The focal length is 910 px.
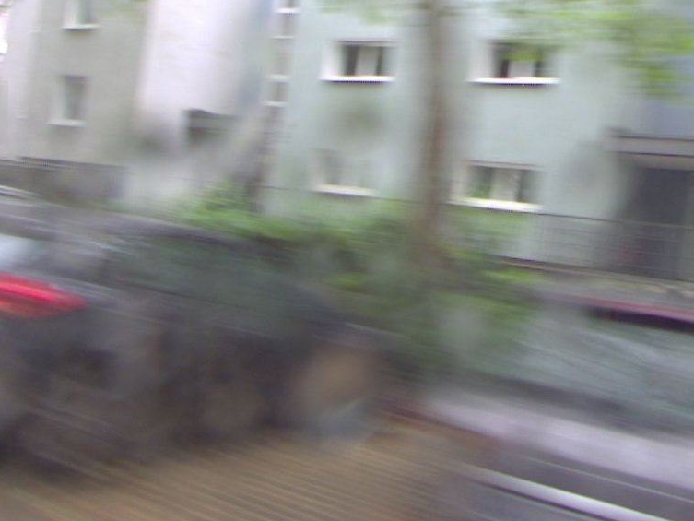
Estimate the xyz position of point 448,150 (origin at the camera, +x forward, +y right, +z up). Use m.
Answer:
(8.91, 1.01, 1.04)

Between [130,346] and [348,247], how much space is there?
35.4 ft

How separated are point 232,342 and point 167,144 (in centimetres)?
2137

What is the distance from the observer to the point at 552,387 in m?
2.92

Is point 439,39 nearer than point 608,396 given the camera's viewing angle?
No

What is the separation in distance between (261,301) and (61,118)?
23.0 meters

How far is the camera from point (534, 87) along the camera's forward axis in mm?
19764

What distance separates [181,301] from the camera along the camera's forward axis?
5856 millimetres

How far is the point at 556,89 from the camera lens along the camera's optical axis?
63.6 ft

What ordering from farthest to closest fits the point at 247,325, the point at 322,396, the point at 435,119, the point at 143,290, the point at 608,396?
the point at 435,119, the point at 322,396, the point at 247,325, the point at 143,290, the point at 608,396

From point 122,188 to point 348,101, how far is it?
704cm

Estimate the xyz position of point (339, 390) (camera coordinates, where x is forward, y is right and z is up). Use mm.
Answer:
(7062, -42, -957)

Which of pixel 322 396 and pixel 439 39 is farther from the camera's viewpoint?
pixel 439 39

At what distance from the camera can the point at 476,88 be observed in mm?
20693

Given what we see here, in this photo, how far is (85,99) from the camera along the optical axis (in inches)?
1080

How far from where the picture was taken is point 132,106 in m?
26.2

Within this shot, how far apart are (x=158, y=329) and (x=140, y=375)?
0.28 metres

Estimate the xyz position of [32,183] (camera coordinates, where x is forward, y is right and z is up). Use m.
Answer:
(21.95, -6.93, 1.67)

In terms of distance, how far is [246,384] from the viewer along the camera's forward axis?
6.25 m

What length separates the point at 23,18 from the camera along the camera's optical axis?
32.5 metres

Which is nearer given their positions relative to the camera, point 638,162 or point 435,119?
point 435,119

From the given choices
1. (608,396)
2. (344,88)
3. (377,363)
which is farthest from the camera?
(344,88)

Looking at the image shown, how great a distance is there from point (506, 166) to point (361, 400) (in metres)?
13.8
